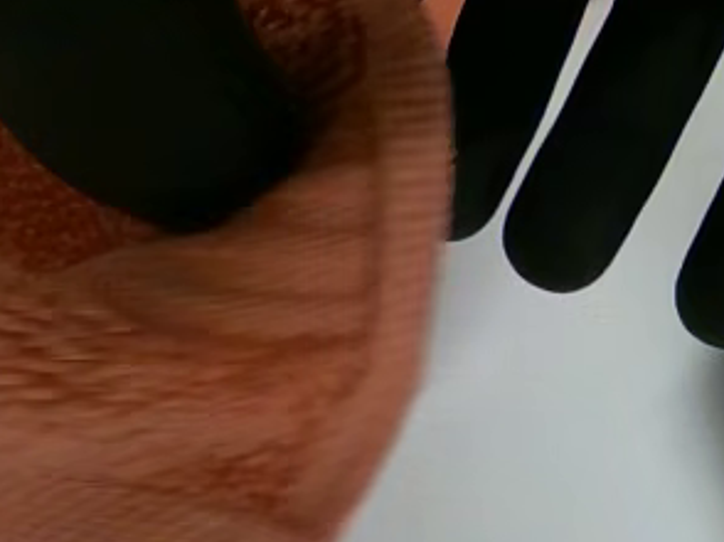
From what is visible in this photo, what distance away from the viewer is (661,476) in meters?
0.30

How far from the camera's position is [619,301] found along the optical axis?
0.30 m

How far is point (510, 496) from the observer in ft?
0.87

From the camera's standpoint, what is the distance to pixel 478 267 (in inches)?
10.64

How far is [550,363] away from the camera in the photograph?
0.921 feet

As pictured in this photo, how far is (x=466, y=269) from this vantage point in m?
0.27

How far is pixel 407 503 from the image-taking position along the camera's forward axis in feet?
0.80

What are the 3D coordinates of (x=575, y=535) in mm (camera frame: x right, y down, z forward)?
(62, 77, 275)

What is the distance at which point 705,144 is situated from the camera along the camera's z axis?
0.34 meters

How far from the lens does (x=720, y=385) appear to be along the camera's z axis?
31.8 cm
